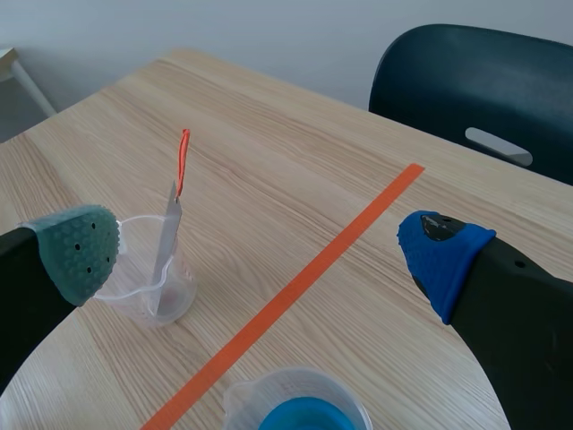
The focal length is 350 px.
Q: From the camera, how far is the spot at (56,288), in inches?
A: 3.5
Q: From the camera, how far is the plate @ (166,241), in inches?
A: 12.0
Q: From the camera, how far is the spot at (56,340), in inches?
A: 14.8
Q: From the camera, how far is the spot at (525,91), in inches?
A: 18.8
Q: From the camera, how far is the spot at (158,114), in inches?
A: 25.5
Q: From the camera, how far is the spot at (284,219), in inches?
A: 17.2
